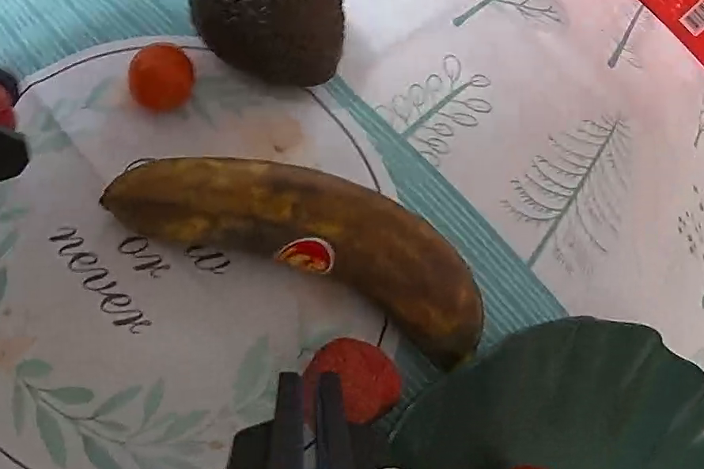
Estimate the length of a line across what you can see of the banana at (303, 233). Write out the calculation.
True size ≈ 12.9 cm
Edges: (144, 163), (482, 312)
Size in pixels = √((482 − 144)² + (312 − 163)²) = 369 px
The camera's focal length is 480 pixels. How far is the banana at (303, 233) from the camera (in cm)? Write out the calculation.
Depth = focal length × true size ÷ size in pixels = 480 × 12.9 ÷ 369 = 16.8 cm
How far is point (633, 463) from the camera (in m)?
0.17
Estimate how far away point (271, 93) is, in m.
0.20
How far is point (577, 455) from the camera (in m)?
0.17
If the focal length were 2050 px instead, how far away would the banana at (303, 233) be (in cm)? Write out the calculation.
Depth = focal length × true size ÷ size in pixels = 2050 × 12.9 ÷ 369 = 71.7 cm
